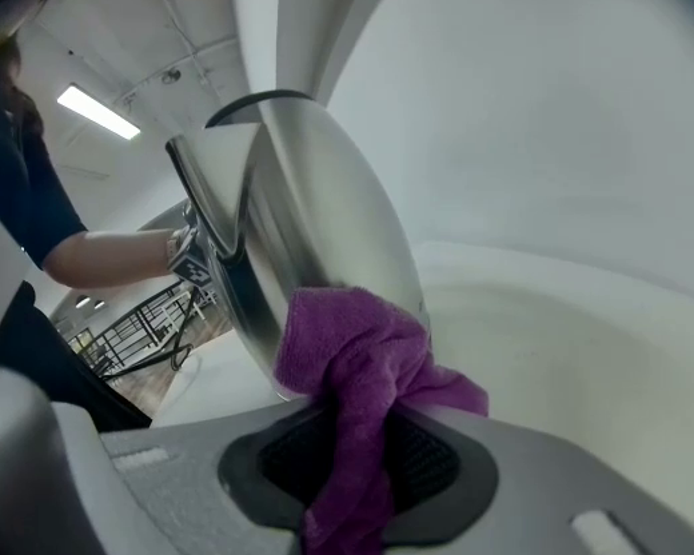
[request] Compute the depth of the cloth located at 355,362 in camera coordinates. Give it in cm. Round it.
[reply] 9 centimetres
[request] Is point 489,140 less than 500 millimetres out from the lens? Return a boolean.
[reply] true
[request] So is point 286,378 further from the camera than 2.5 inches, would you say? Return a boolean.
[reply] true
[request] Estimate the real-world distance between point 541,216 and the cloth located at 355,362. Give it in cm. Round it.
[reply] 32 centimetres
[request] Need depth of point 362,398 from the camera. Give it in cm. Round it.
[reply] 8 centimetres
